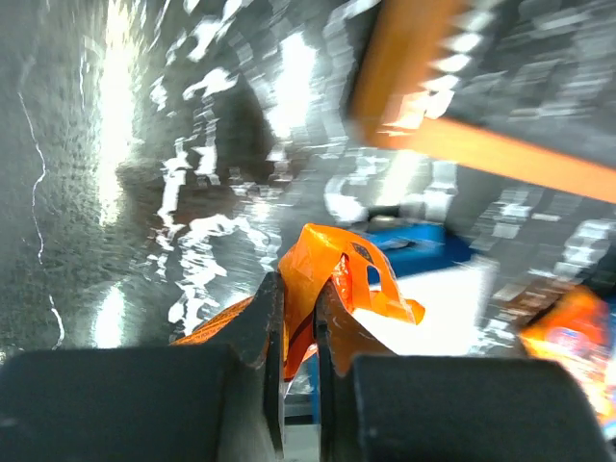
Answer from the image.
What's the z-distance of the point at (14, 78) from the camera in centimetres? ~15.7 cm
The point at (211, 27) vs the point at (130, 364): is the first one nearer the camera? No
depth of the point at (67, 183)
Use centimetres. ~18.4 cm
